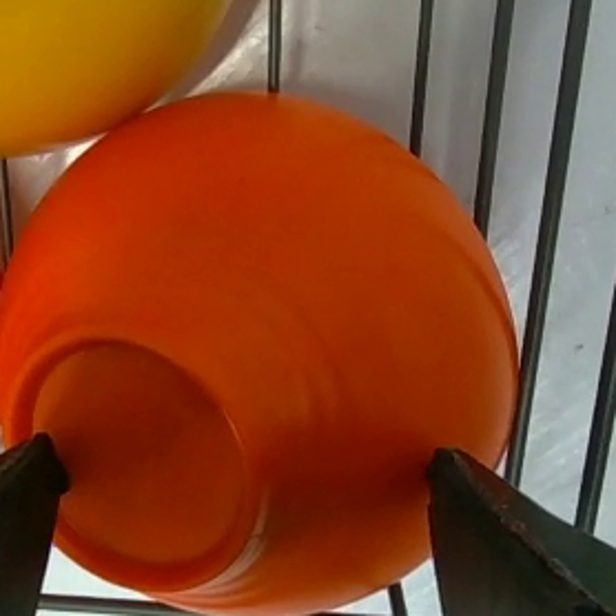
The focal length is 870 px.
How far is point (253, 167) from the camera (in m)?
0.148
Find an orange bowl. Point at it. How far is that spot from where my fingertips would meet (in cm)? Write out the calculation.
Where the fingertips would meet: pixel (241, 463), depth ≈ 14.9 cm
Orange bowl: pixel (258, 311), depth ≈ 13.6 cm
Ahead = object depth - fingertip depth = 13.6 - 14.9 = -1.3 cm
Right of the fingertips ≈ 0.3 cm
Down from the fingertips ≈ -2.5 cm
Straight-line distance = √(ahead² + right² + down²) = √((-1.3)² + 0.3² + (-2.5)²) = 2.8 cm
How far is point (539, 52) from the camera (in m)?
0.197
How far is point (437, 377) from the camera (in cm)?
14.7
